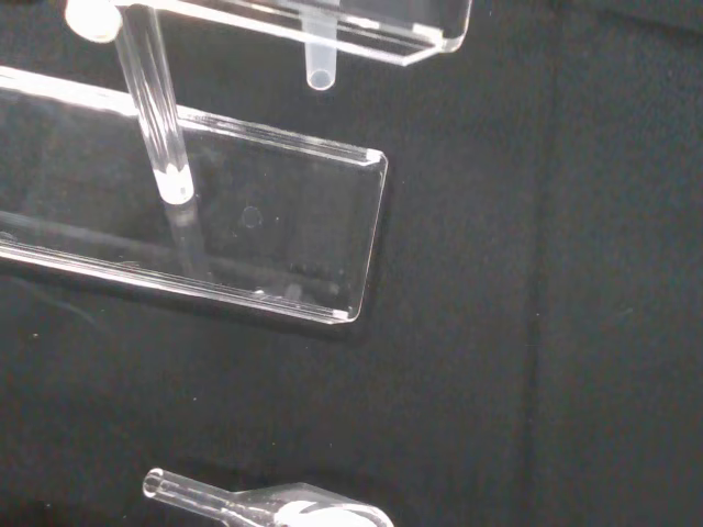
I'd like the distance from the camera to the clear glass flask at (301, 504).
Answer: 26.9 cm
